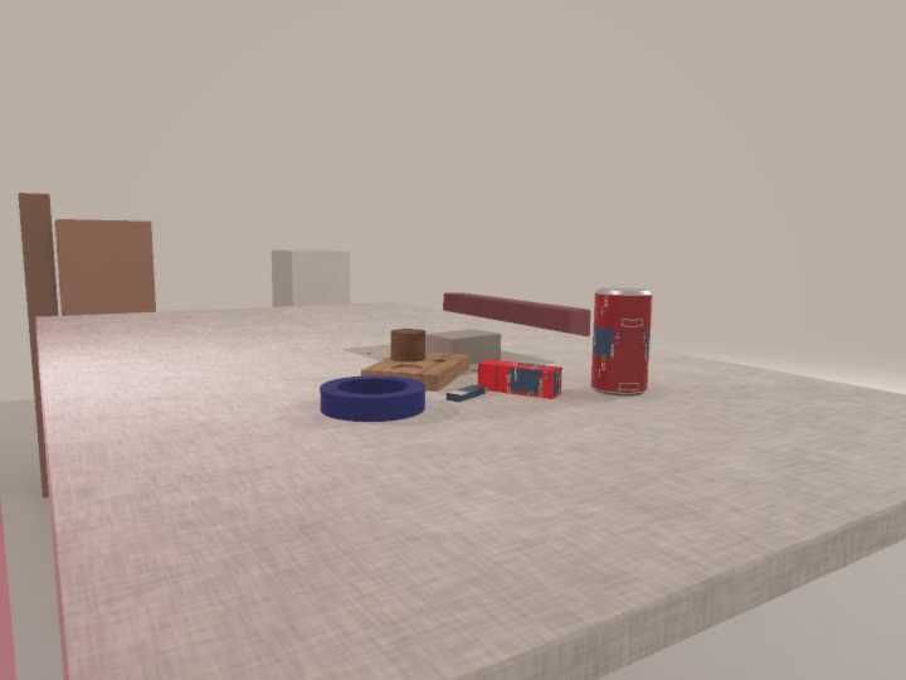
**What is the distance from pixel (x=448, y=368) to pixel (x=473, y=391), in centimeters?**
8

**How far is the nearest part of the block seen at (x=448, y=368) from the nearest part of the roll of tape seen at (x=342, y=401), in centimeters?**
4

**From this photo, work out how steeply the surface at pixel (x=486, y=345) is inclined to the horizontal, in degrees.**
90

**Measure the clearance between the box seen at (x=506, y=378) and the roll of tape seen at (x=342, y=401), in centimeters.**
9

